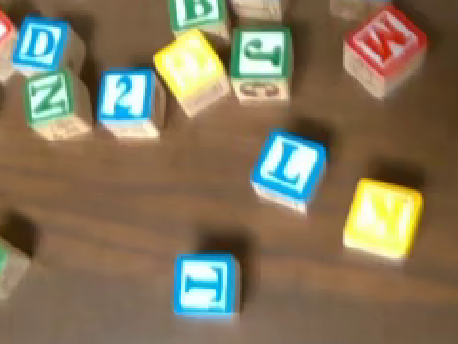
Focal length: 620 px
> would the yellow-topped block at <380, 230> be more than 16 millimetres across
yes
